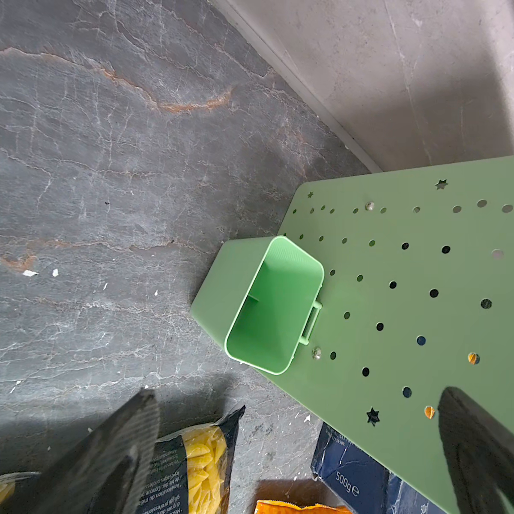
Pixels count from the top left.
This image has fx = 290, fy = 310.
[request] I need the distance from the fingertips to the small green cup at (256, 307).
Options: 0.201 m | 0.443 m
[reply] 0.201 m
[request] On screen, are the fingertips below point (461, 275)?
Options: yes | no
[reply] yes
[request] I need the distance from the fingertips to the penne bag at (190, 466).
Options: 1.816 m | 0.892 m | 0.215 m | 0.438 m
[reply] 0.215 m
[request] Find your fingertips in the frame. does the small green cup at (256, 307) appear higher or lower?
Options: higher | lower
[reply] higher
